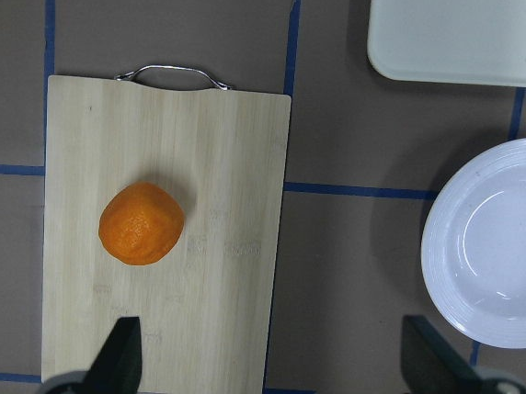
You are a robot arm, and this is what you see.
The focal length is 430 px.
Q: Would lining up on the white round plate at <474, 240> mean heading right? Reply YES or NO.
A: YES.
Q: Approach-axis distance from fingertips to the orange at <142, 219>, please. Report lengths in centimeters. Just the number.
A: 21.7
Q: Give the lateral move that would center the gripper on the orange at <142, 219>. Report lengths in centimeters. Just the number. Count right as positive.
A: -9.5
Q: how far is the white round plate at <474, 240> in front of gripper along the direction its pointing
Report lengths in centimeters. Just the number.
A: 29.5
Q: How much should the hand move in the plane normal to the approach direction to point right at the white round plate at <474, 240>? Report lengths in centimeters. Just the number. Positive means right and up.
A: (24.2, -4.6)
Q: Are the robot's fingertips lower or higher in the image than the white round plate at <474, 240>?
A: Lower.
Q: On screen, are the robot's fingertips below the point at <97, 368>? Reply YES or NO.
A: NO.
